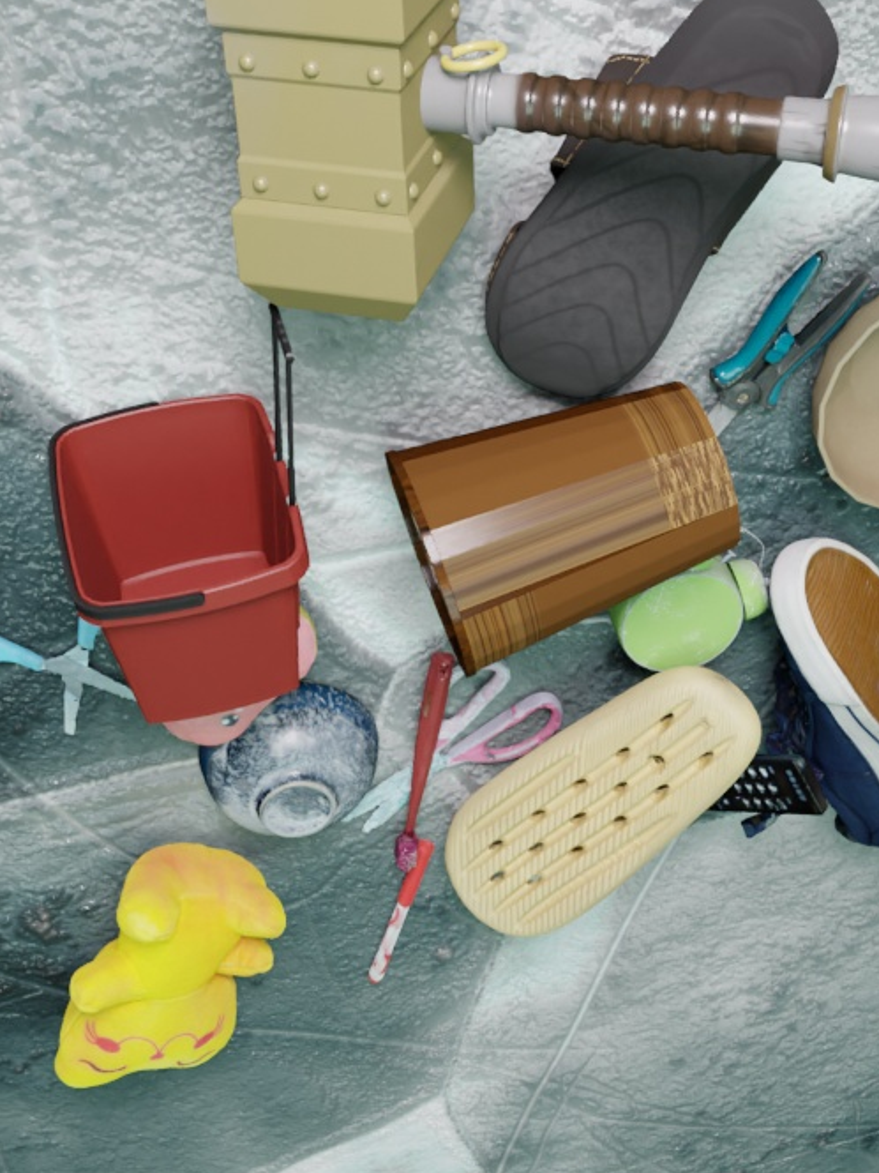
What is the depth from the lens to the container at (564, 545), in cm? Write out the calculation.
Edge pixels: (420, 566), (723, 451)
Actual size across the view ≈ 18.1 cm
Size in the image = √((723 − 420)² + (566 − 451)²) = 324 px
Focal length ≈ 1620 px
Distance = focal length × actual size ÷ size in the image = 1620 × 18.1 ÷ 324 = 90.5 cm
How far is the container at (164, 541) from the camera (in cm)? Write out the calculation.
Edge pixels: (272, 309), (301, 677)
Actual size across the view ≈ 18.8 cm
Size in the image = √((301 − 272)² + (677 − 309)²) = 369 px
Distance = focal length × actual size ÷ size in the image = 1620 × 18.8 ÷ 369 = 82.5 cm
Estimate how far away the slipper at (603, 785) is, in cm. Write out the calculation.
Edge pixels: (462, 902), (744, 693)
Actual size across the view ≈ 23.1 cm
Size in the image = √((744 − 462)² + (902 − 693)²) = 351 px
Distance = focal length × actual size ÷ size in the image = 1620 × 23.1 ÷ 351 = 106.6 cm
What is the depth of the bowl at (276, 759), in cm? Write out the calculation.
Edge pixels: (223, 812), (372, 716)
Actual size across the view ≈ 11.2 cm
Size in the image = √((372 − 223)² + (812 − 716)²) = 177 px
Distance = focal length × actual size ÷ size in the image = 1620 × 11.2 ÷ 177 = 102.5 cm
